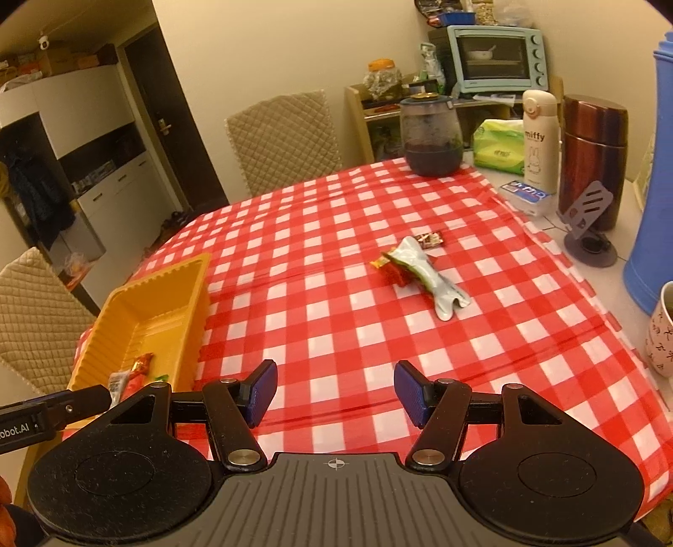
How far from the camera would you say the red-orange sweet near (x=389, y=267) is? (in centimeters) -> About 38.3 centimeters from the camera.
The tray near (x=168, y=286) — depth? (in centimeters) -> 44.8 centimeters.
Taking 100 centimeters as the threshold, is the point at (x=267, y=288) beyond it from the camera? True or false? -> False
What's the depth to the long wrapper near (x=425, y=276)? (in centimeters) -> The long wrapper near (x=425, y=276) sits about 34.1 centimeters away.
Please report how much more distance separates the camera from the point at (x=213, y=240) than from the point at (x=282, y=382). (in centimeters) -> Around 30.4 centimeters, I think.
